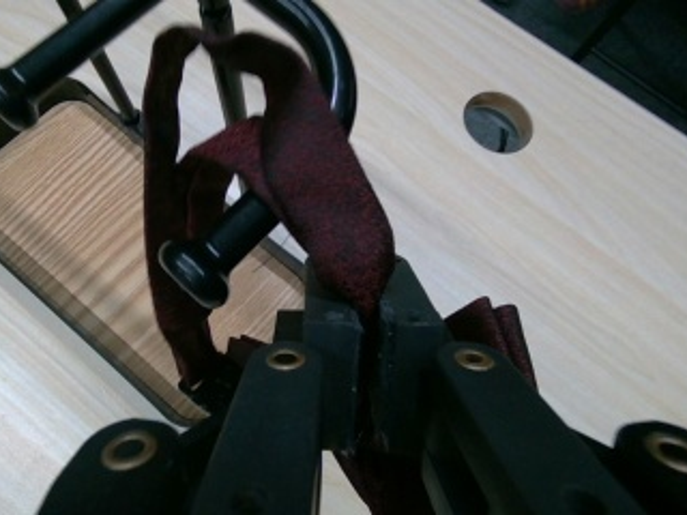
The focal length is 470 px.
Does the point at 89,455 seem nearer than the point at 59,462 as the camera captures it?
Yes

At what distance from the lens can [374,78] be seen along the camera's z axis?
0.322 m

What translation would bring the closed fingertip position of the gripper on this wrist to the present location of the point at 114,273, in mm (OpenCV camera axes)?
(-125, 2, 132)

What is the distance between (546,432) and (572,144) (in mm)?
317

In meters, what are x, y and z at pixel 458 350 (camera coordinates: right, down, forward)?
(0.018, 0.015, 0.075)

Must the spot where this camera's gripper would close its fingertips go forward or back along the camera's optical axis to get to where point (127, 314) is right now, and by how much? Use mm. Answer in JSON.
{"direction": "forward", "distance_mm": 127}

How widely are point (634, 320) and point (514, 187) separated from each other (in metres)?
0.108

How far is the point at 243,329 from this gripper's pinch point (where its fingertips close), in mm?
149

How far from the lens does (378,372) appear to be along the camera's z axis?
0.080 meters

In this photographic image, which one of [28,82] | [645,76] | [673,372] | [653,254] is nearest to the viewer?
[28,82]

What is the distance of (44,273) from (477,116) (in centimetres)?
29.1

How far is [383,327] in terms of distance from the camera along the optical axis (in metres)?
0.078

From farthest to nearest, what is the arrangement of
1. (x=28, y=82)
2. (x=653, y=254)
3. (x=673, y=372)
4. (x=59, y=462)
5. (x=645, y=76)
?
(x=645, y=76), (x=653, y=254), (x=673, y=372), (x=59, y=462), (x=28, y=82)

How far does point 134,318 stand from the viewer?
0.786 ft

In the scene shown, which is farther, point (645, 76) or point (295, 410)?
point (645, 76)

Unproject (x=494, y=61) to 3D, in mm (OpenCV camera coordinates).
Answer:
(108, -141, 342)

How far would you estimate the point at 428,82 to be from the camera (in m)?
0.328

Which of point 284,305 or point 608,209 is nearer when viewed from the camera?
point 284,305

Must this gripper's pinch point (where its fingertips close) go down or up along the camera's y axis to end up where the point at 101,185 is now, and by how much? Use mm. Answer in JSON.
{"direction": "up", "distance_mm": 48}

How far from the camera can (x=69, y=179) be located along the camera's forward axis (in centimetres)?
25.5

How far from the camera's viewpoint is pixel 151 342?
237 mm

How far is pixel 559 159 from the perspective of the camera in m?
0.324

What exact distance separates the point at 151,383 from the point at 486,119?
27.4 centimetres

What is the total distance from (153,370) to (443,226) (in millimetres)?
188

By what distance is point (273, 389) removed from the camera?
0.212 feet

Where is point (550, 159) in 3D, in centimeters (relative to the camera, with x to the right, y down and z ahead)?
(13.8, -6.6, 32.3)

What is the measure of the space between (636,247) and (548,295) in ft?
0.238
